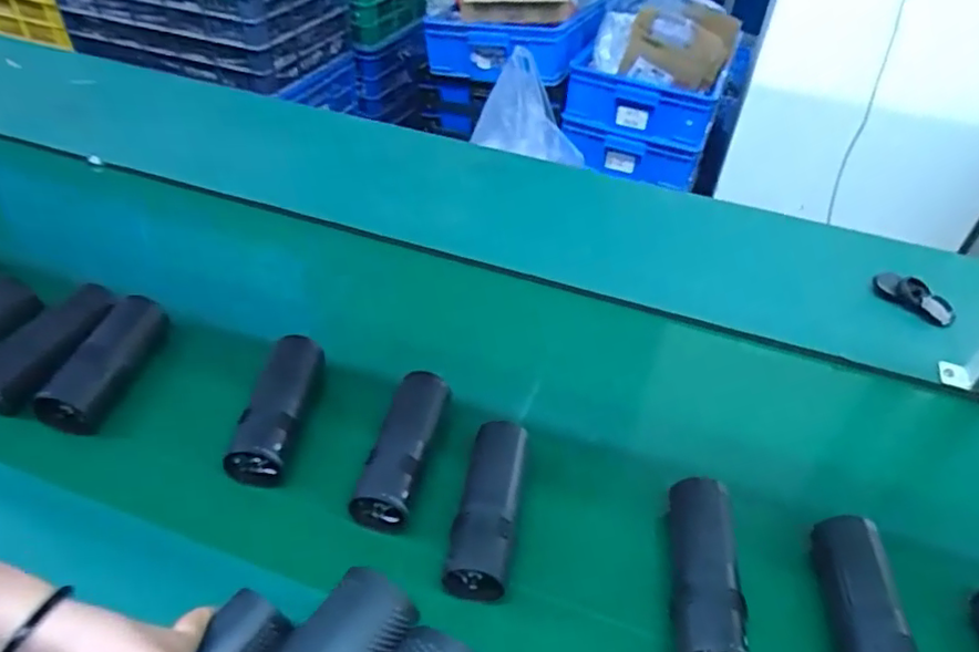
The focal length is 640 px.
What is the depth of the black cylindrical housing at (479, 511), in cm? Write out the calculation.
Edges: (503, 421), (470, 600)
Real size: about 16.5 cm
Size in pixels = sqrt((503 - 470)^2 + (600 - 421)^2) = 182 px
Depth = focal length * real size / size in pixels = 640 * 16.5 / 182 = 58.0 cm
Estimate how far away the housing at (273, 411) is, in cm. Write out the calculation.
Edges: (306, 337), (246, 484)
Real size: about 16.1 cm
Size in pixels = sqrt((306 - 246)^2 + (484 - 337)^2) = 159 px
Depth = focal length * real size / size in pixels = 640 * 16.1 / 159 = 64.8 cm
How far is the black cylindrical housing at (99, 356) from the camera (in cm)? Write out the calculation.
Edges: (159, 305), (53, 427)
Real size: about 17.0 cm
Size in pixels = sqrt((159 - 53)^2 + (427 - 305)^2) = 162 px
Depth = focal length * real size / size in pixels = 640 * 17.0 / 162 = 67.2 cm
